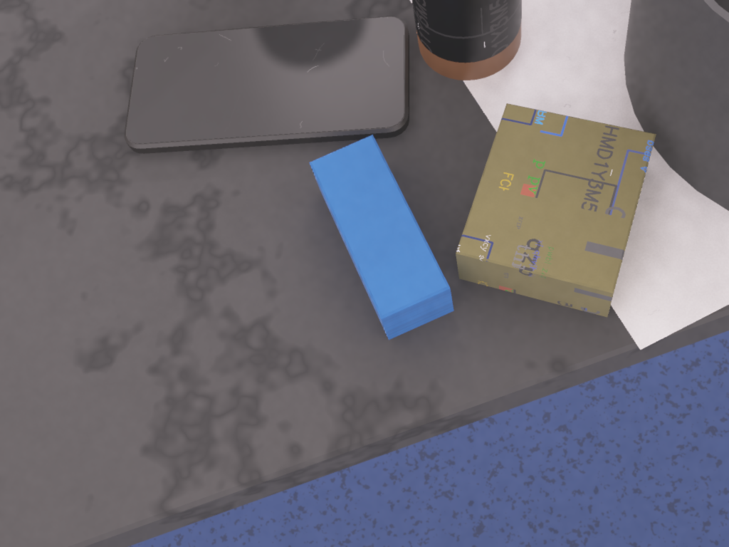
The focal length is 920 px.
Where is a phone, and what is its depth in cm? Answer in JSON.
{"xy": [270, 85], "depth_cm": 47.8}
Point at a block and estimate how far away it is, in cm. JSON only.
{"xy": [382, 237], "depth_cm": 41.0}
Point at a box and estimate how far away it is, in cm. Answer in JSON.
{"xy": [555, 208], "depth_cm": 40.2}
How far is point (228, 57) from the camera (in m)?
0.49
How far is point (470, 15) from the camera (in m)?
0.42
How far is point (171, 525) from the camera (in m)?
0.42
